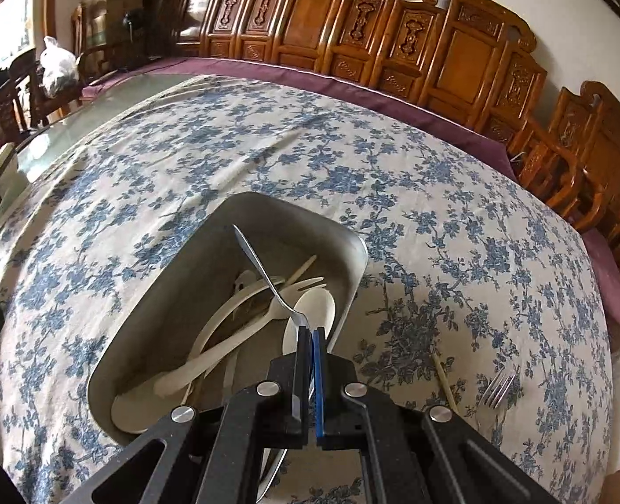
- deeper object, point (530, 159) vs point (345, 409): point (530, 159)
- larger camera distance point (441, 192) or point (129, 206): point (441, 192)
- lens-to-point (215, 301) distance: 8.3 inches
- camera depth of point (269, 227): 9.4 inches
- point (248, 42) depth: 40.7 inches
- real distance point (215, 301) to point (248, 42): 54.7 inches
